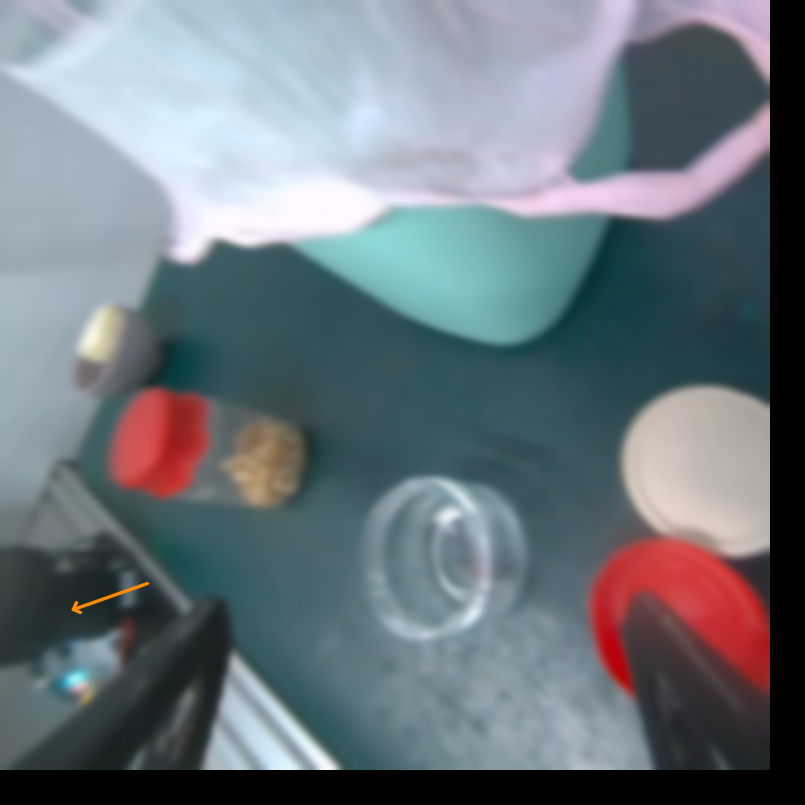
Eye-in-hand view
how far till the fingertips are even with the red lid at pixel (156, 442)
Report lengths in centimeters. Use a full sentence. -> Measured along the approach axis, the fingertips are short of the red lid at pixel (156, 442) by 17.4 cm.
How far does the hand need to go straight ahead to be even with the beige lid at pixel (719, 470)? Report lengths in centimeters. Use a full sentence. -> Only counting the approach direction, the beige lid at pixel (719, 470) is forward of the fingertip plane by 11.6 cm.
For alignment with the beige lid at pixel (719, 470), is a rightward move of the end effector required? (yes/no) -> yes
